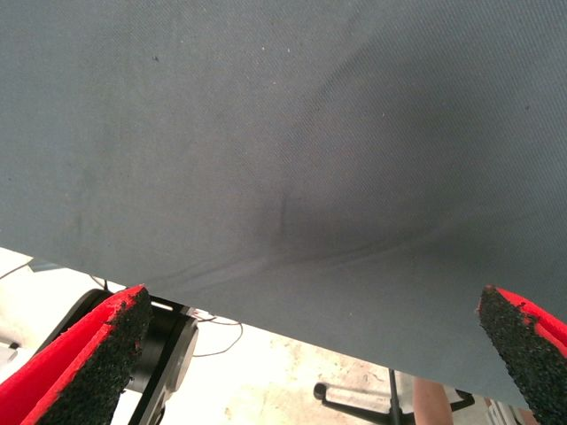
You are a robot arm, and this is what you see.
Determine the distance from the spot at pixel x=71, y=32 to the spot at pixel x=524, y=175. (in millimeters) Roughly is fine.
220
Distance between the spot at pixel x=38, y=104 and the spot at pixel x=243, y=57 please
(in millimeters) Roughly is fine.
111
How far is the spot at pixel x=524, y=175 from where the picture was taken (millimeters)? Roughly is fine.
159
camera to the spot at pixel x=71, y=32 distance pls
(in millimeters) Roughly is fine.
153
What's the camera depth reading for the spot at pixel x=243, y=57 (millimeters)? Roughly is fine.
150
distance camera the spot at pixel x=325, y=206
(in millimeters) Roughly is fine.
182
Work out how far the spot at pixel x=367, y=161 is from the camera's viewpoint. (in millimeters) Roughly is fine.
166
